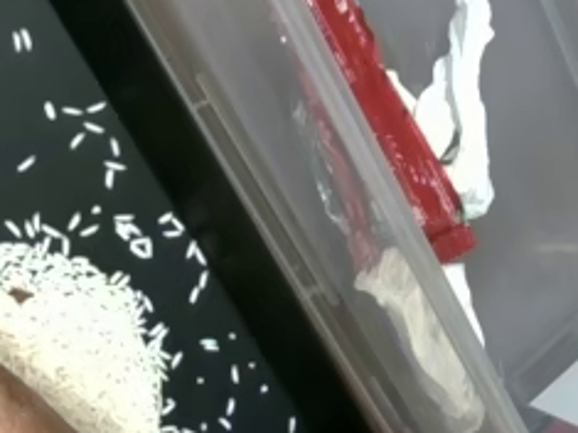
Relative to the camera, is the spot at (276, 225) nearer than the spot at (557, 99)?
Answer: Yes
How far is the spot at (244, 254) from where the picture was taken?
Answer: 285 mm
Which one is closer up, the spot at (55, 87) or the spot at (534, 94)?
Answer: The spot at (55, 87)
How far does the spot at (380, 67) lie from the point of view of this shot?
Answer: 295 mm
